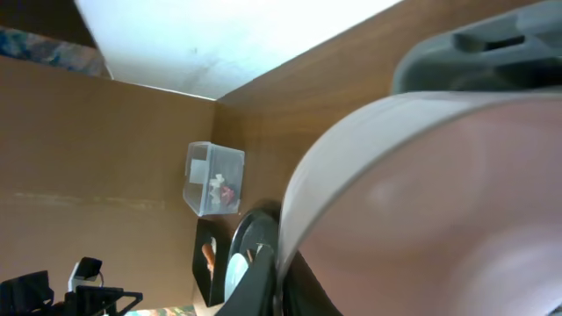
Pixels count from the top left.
Input: Tell me which of pixel (x=282, y=191) and pixel (x=165, y=163) sits nearer to the lens.
Output: Pixel (x=282, y=191).
Input: Work out how far pixel (x=496, y=68) is from the camera's viewpoint. No need to be exact.
Output: Approximately 0.16 meters.
Input: depth of pixel (x=219, y=127)
No need to be exact.
Output: Approximately 1.05 meters.
Input: Nearer to camera: pixel (x=273, y=161), or pixel (x=508, y=14)?
Output: Pixel (x=508, y=14).
